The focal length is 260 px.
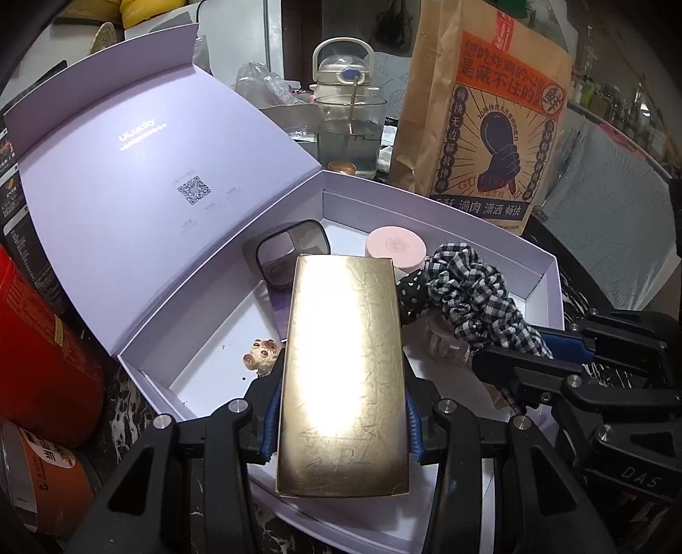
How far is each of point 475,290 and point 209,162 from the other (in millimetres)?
195

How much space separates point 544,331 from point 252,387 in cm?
13.4

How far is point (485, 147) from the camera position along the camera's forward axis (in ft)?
0.585

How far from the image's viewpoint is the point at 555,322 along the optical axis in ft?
0.423

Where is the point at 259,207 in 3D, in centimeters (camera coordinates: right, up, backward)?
(-5.8, 5.9, -17.7)

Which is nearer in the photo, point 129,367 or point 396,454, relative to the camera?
point 396,454

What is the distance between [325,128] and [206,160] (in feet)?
0.589

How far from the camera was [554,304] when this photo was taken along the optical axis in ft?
0.454

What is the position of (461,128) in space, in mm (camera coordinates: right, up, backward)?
(97, 129, -165)

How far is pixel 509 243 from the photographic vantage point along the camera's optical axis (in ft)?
0.583

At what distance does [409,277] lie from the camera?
152mm

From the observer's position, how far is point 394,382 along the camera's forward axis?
3.50 inches

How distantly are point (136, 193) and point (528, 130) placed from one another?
32.4 cm

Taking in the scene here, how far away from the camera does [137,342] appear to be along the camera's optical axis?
0.114 meters

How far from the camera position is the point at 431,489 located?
112 mm

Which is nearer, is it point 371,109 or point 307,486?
point 307,486

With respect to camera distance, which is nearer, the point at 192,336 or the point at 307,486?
the point at 307,486

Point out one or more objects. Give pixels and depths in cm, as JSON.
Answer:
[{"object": "open lilac box", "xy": [541, 272], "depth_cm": 17.2}, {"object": "gold box", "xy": [345, 375], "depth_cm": 8.9}]
